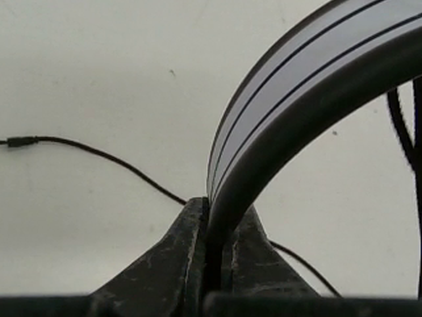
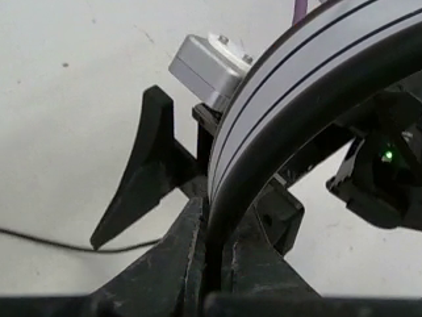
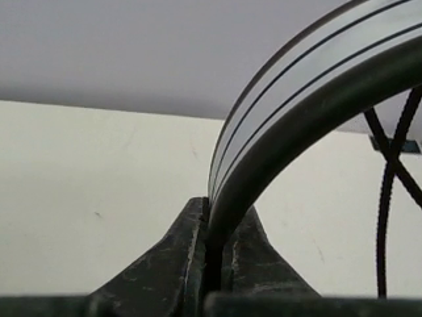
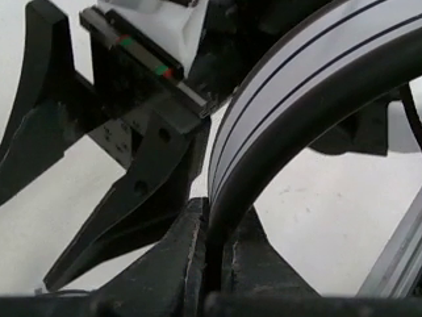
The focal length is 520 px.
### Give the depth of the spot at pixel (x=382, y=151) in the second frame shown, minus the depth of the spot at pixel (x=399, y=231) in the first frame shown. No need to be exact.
-24 centimeters

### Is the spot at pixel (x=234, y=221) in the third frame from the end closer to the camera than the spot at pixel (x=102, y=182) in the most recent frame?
yes

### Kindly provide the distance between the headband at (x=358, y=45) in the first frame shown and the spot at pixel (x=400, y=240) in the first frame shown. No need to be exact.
55 centimeters

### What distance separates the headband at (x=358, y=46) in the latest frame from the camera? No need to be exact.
9 centimeters

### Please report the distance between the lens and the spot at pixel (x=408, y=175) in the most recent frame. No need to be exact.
68 centimeters

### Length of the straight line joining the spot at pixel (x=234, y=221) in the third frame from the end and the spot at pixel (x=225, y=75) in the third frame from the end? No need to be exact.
17 centimeters

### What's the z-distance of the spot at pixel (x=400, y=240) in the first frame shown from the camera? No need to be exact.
59 centimeters

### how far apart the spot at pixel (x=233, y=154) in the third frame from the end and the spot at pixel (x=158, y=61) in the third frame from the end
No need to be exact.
55 centimeters

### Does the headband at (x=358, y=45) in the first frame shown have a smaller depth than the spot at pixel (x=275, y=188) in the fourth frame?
yes

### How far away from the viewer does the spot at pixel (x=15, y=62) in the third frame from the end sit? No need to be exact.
59 centimeters

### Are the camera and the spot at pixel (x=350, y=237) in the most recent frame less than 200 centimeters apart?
yes

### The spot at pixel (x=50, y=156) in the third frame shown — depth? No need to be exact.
69 centimeters

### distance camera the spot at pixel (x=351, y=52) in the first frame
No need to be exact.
9 centimeters

